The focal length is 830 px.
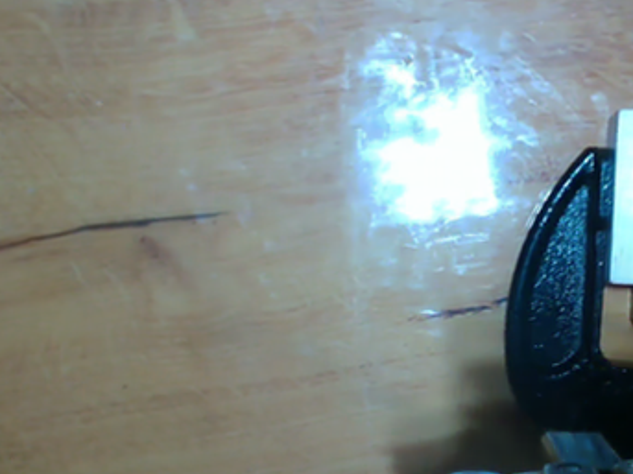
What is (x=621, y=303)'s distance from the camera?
0.366 meters

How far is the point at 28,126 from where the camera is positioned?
0.416 meters

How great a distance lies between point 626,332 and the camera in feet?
1.200

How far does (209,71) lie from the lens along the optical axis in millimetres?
402

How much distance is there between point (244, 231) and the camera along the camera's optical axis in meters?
0.398

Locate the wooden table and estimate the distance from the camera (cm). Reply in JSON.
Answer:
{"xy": [107, 351], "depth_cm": 40.8}

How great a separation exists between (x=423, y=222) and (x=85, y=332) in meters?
0.166

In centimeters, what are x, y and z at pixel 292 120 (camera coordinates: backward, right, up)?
(-39.5, -1.1, 5.4)

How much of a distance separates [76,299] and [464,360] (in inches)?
7.23

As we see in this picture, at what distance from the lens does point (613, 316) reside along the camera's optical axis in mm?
367

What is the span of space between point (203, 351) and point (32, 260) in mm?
91

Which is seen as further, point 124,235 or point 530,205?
point 124,235

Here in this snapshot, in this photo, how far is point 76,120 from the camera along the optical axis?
0.412 meters

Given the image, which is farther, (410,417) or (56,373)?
(56,373)

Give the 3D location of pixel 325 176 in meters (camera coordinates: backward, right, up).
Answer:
(-0.392, 0.004, 0.028)

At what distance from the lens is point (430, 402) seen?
1.254 feet

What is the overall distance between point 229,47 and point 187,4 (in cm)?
2.8
